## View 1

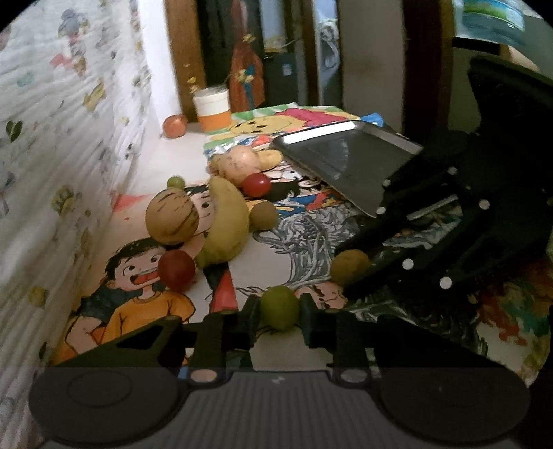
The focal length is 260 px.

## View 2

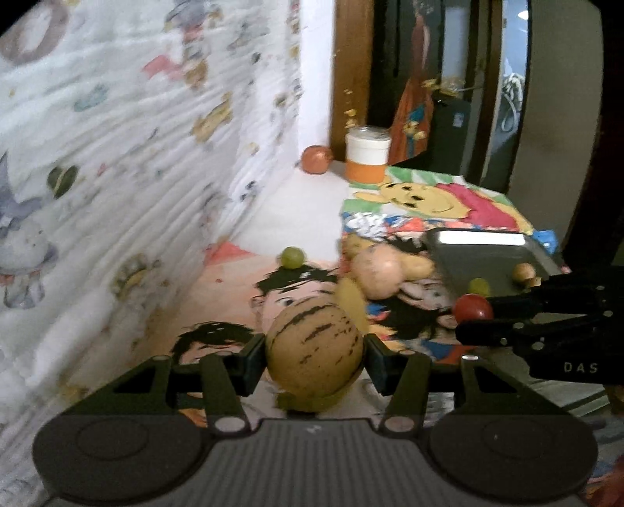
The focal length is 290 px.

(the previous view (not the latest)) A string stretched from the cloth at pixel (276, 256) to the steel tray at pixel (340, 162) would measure 8.4 in.
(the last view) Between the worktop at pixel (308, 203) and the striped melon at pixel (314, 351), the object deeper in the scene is the worktop.
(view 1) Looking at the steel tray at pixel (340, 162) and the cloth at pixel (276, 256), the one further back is the steel tray.
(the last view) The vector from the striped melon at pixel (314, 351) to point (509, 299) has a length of 6.4 in.
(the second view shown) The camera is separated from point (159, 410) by 2.3 in.
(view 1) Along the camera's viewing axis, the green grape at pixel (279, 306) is 5.9 in out.
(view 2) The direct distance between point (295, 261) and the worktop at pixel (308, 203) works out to 7.1 in.
